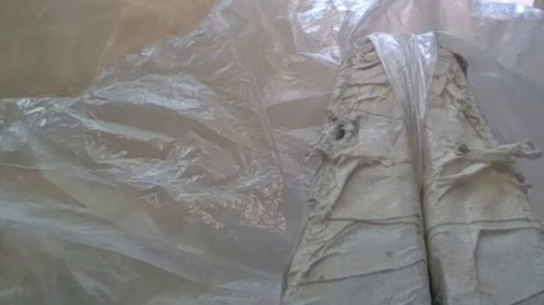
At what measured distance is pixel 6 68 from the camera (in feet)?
3.73

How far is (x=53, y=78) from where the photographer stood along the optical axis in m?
1.10

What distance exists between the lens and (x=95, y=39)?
1.14 metres

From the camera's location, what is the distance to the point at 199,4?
114.8 cm

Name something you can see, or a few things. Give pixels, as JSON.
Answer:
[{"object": "trash bag", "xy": [130, 193]}]

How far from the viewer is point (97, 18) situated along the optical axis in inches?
46.16
